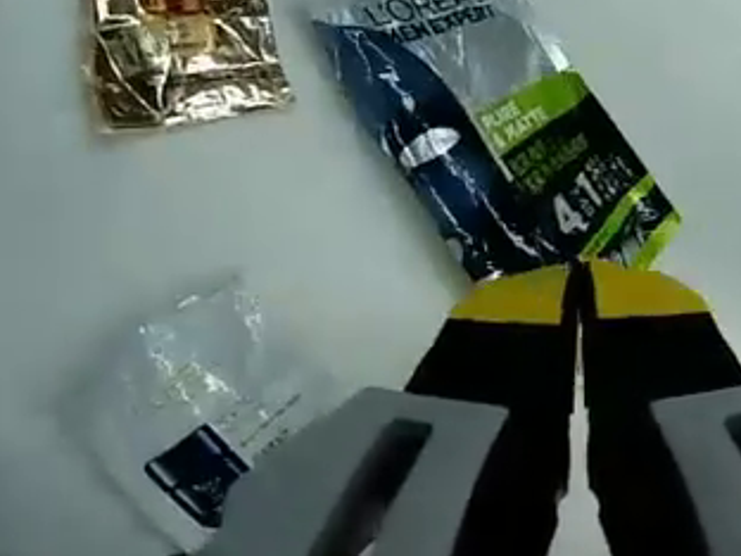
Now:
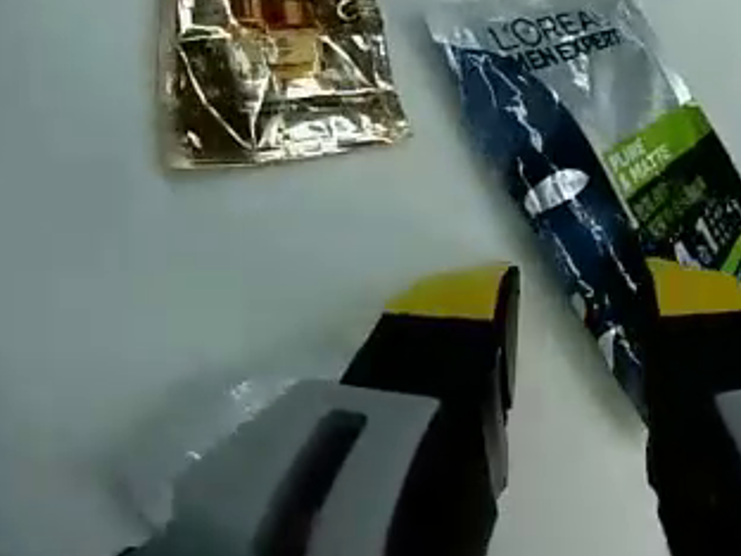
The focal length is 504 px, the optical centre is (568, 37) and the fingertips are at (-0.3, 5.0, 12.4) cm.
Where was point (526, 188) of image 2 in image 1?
[401, 145]
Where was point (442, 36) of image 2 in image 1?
[321, 15]
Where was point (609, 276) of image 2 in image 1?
[484, 224]
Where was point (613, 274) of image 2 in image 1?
[489, 222]
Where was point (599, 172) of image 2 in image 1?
[471, 130]
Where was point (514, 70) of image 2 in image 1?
[387, 42]
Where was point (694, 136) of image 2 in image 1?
[573, 99]
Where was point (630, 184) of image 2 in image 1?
[504, 142]
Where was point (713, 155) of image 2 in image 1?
[593, 116]
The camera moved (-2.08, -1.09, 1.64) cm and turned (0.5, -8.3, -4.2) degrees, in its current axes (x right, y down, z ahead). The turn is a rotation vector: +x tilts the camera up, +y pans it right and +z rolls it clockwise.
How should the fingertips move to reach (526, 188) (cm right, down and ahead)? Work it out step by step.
Match in image 1: (401, 145)
Lens distortion: too large to triangulate
Estimated depth ≈ 13.8 cm
Right of the camera ≈ -1.2 cm
Down from the camera ≈ 4.3 cm
From the fingertips = (right, down, depth) - fingertips = (-1.2, 4.3, 13.8) - (-0.3, 5.0, 12.4) = (-0.9, -0.7, 1.4) cm
Would closing now pinch that exact spot? maybe
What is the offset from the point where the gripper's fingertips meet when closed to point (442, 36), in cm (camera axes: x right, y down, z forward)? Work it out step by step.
Match in image 1: (321, 15)
Lens distortion: too large to triangulate
Estimated depth ≈ 15.0 cm
Right of the camera = (x - centre x) * depth / focal length = (442 - 568) * 15.0 / 504 = -3.8 cm
Down from the camera = (y - centre y) * depth / focal length = (36 - 37) * 15.0 / 504 = 0.0 cm
From the fingertips = (right, down, depth) - fingertips = (-3.8, 0.0, 15.0) - (-0.3, 5.0, 12.4) = (-3.5, -5.0, 2.6) cm
Would closing now pinch that exact spot? no
